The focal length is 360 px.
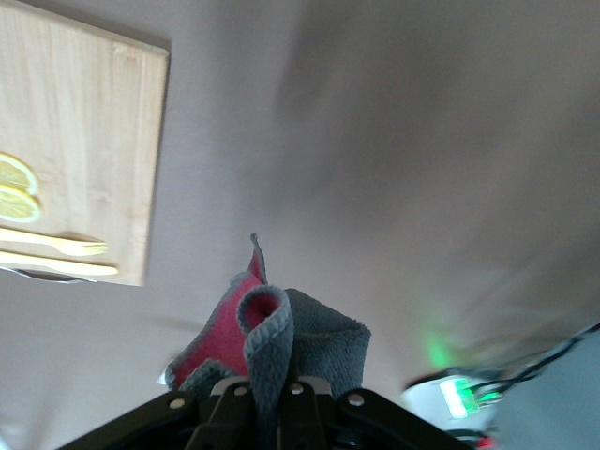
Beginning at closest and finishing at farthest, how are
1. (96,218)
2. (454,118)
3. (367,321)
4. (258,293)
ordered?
1. (258,293)
2. (454,118)
3. (96,218)
4. (367,321)

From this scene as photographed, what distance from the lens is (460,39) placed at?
1.035 ft

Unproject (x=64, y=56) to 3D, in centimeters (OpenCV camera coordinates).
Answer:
(-19.3, -13.8, 29.1)

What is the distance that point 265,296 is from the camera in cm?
14.8

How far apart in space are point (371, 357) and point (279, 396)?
2.229 ft

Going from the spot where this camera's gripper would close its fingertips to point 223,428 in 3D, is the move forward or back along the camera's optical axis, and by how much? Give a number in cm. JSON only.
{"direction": "back", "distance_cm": 7.3}

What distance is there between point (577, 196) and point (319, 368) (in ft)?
1.55

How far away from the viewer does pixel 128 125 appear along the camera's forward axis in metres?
0.34

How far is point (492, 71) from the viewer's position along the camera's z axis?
338 mm

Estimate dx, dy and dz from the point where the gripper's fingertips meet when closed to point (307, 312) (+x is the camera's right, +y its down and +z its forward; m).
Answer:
(0.013, -0.017, 0.017)

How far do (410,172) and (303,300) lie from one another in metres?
0.28

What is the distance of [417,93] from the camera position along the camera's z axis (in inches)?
13.72

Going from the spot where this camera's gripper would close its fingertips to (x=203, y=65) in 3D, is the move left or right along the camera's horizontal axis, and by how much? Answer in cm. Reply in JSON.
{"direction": "left", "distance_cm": 7.6}

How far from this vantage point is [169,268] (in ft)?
1.66

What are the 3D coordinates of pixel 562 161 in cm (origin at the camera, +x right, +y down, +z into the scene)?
(30.2, -7.5, 41.7)

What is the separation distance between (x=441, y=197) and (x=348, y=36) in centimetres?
22.8

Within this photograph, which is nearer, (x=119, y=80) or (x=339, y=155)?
(x=119, y=80)

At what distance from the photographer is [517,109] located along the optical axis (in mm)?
367

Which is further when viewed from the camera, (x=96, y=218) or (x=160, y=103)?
(x=96, y=218)

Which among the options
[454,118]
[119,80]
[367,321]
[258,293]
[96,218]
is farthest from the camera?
[367,321]

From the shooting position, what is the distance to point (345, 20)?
0.30 meters

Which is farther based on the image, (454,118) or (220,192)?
(220,192)

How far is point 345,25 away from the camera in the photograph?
0.991 feet

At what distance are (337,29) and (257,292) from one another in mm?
252

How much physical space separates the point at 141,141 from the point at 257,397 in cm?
30.9

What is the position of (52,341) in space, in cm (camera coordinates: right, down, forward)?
(-43.2, 20.0, 62.3)

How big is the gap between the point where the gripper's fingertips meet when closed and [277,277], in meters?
0.37
